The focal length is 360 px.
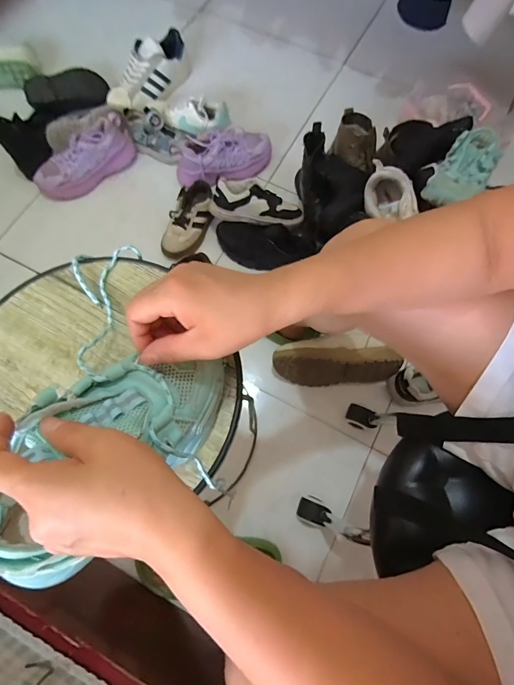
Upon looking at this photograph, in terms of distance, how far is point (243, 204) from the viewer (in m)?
0.817

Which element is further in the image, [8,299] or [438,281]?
[8,299]

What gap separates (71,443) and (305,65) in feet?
4.284

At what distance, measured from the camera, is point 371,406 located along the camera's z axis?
0.768 metres

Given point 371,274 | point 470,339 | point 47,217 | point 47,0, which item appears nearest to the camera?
point 371,274

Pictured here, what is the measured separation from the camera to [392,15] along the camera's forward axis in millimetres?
905

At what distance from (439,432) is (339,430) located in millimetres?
341

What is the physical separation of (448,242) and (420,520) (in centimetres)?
31.2

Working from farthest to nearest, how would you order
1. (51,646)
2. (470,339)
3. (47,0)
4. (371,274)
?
1. (47,0)
2. (51,646)
3. (470,339)
4. (371,274)

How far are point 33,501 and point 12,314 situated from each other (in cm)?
25.1

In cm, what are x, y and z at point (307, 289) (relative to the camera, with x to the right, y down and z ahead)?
(3.8, -4.0, 26.9)

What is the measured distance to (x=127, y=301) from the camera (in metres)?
0.383

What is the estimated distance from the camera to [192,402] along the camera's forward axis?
0.994ft

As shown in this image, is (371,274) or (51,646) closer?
(371,274)

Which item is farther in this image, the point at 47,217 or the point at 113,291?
the point at 47,217

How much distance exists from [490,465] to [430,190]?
48.8cm

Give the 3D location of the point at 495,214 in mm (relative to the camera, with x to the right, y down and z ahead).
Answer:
(198, -106, 298)

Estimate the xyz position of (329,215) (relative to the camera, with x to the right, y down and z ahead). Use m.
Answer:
(0.165, -0.290, 0.817)

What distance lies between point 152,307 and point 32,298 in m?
0.205

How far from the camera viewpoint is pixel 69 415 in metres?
0.265

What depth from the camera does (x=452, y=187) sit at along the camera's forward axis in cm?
65.2

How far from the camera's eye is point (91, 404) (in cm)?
27.1

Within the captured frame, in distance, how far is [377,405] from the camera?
2.521 feet
